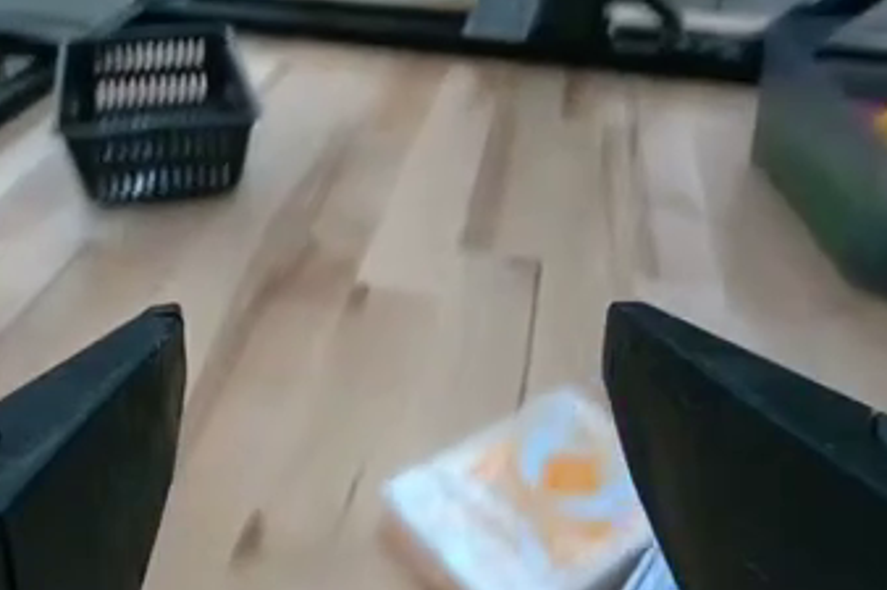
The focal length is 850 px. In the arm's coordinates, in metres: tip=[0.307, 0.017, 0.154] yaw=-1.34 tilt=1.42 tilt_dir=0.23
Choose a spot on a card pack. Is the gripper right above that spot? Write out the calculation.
Card pack: pixel (513, 512)
Spot straight below the gripper: below the picture
Gap right in the picture ≈ 0.050 m
Gap up in the picture ≈ 0.103 m
Picture right, in the arm's axes = (cos(yaw), sin(yaw)) = (cos(-1.34), sin(-1.34)) = (0.229, -0.973)
Picture up, in the arm's axes = (-sin(yaw), cos(yaw)) = (0.973, 0.229)
Move = gap right · picture right + gap up · picture up = 0.050 · (0.229, -0.973) + 0.103 · (0.973, 0.229) = (0.112, -0.025) m
Goal = tip + move = (0.307, 0.017) + (0.112, -0.025) = (0.419, -0.008) m
Length of the move = √(0.112² + (-0.025)²) = 0.115 m
Lined up (within 0.02 m)? 0.115 ≥ 0.02, so no
